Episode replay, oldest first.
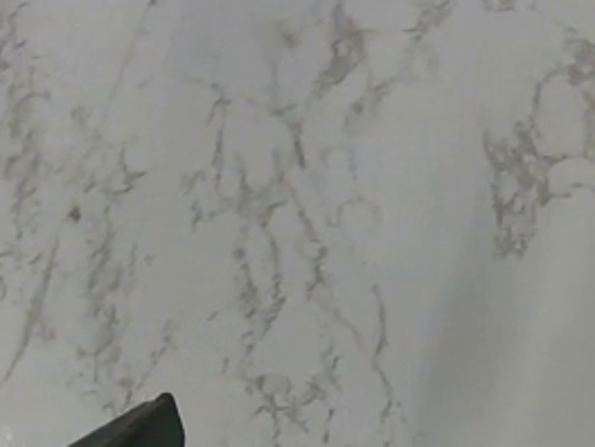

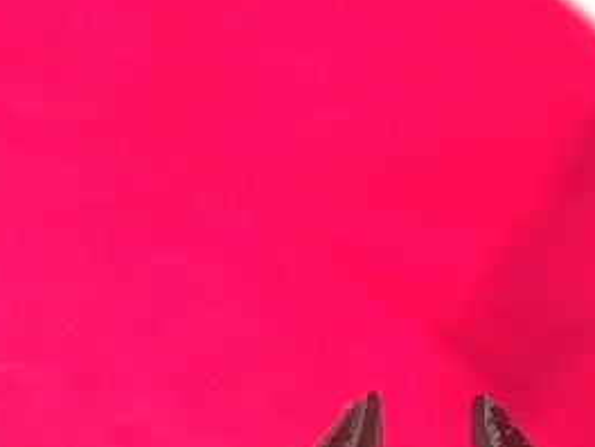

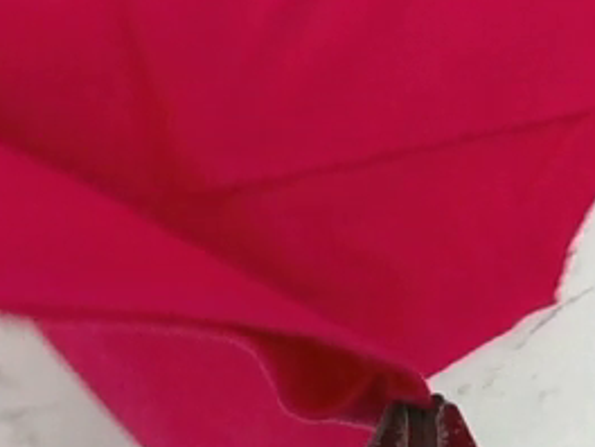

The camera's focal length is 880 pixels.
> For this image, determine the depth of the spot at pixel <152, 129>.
Around 0.278 m.
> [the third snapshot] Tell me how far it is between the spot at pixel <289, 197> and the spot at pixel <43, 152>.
I get 0.074 m.
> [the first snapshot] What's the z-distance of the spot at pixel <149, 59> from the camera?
About 0.333 m from the camera.
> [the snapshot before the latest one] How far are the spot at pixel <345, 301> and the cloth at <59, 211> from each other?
Close to 0.062 m.
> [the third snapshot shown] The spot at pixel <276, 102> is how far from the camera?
Close to 0.288 m.
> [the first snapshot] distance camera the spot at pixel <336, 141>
Roughly 0.328 m.
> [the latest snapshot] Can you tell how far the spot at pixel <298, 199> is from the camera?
0.293 m from the camera.
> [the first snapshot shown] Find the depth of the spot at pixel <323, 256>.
Roughly 0.320 m from the viewpoint.
